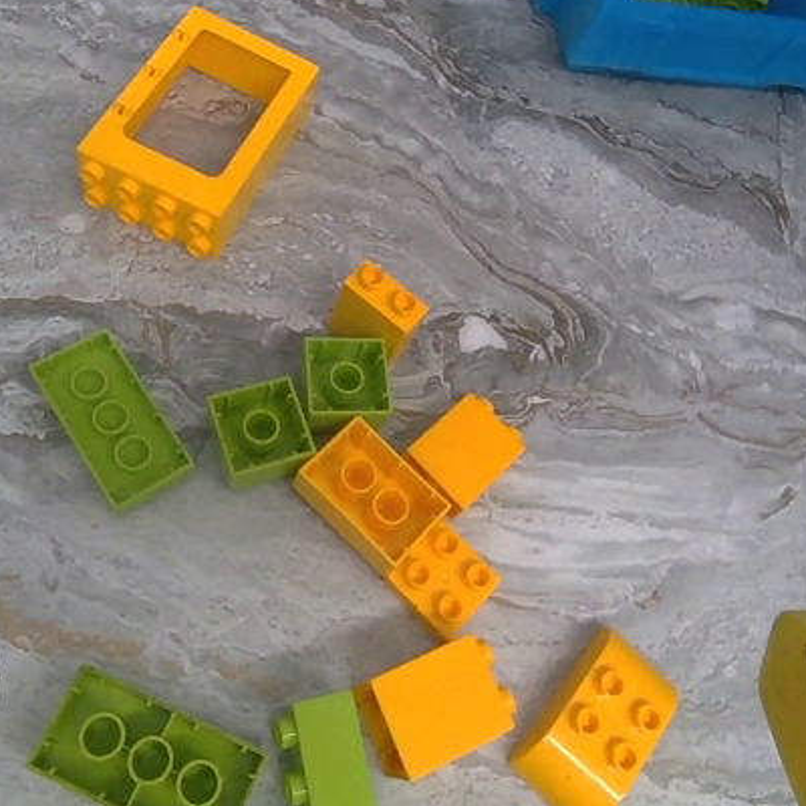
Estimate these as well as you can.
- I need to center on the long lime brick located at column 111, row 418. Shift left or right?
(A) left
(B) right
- A
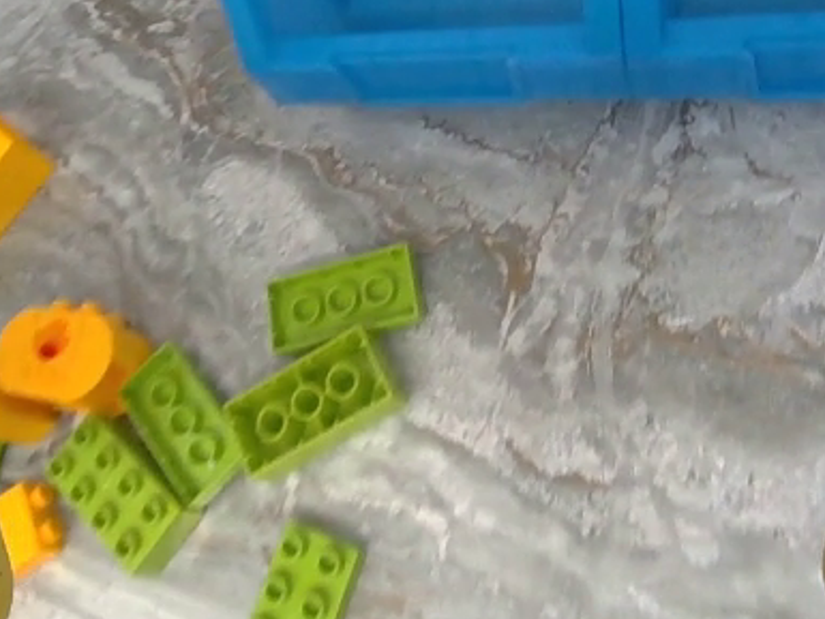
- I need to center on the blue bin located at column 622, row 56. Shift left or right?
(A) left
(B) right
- B
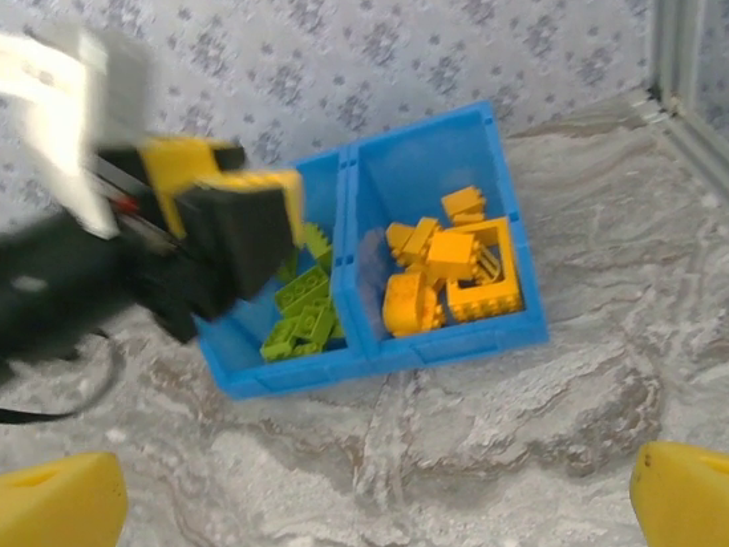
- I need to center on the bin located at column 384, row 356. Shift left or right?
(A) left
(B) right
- B
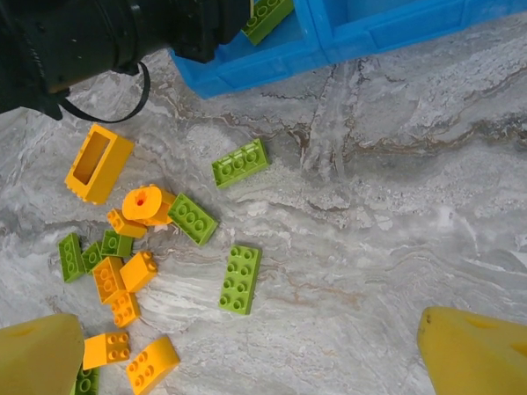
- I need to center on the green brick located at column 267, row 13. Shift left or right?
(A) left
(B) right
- B
